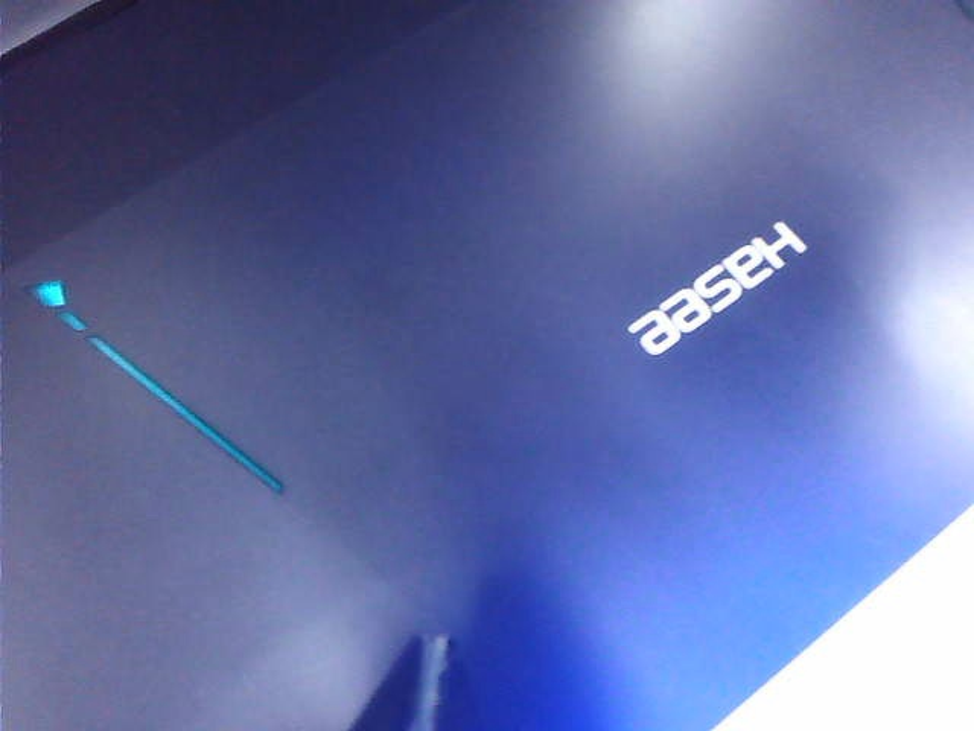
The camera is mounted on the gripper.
Input: For a straight-on approach to the white Hasee logo at x=716, y=291, what lateral and vertical repositioning does the gripper need first in cm?
Output: 6.1 cm to the right, 1.4 cm up
Input: From the tips of the fingers, how far forward along the approach axis is the white Hasee logo at x=716, y=291 in cm?
Output: 9.2 cm
